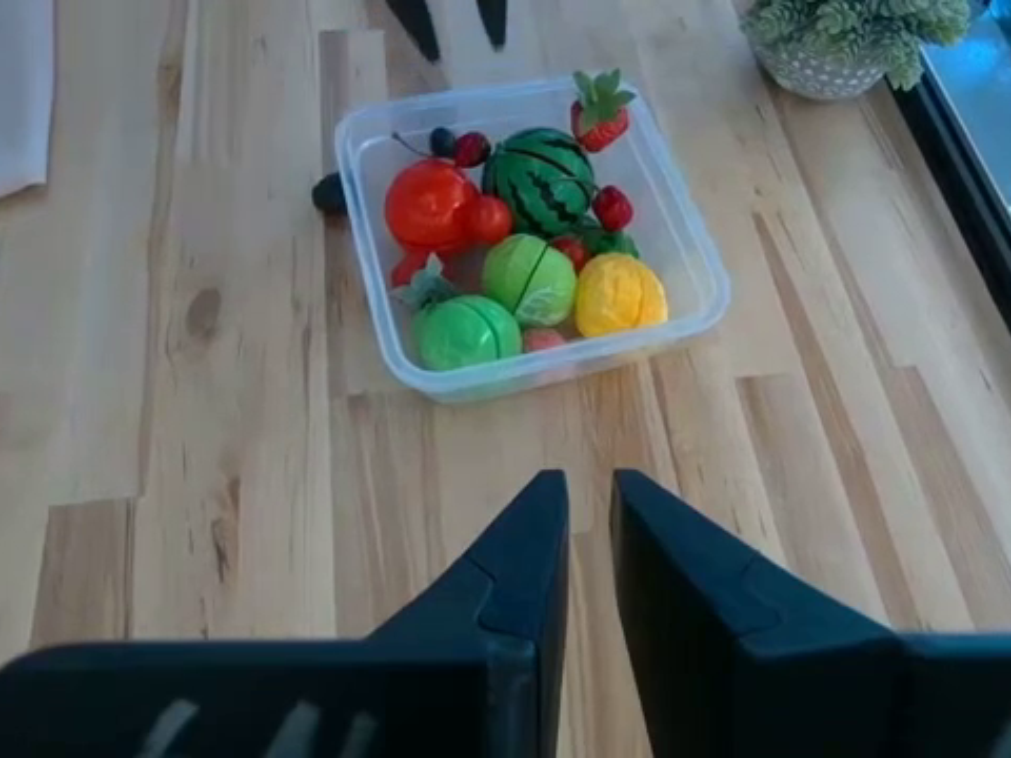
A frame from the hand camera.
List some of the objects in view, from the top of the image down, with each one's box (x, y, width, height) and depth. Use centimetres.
1. toy strawberry: [571, 69, 65, 85], 38.7 cm
2. clear plastic container: [335, 78, 396, 324], 38.2 cm
3. toy watermelon: [482, 128, 112, 110], 37.7 cm
4. red toy cherry: [455, 133, 36, 35], 38.8 cm
5. red toy tomato: [385, 158, 93, 103], 38.5 cm
6. red toy cherry: [592, 185, 42, 47], 40.1 cm
7. red toy tomato: [465, 196, 47, 48], 37.6 cm
8. toy strawberry: [573, 219, 67, 40], 39.7 cm
9. yellow toy pumpkin: [575, 253, 93, 84], 37.2 cm
10. toy strawberry: [392, 253, 67, 59], 38.5 cm

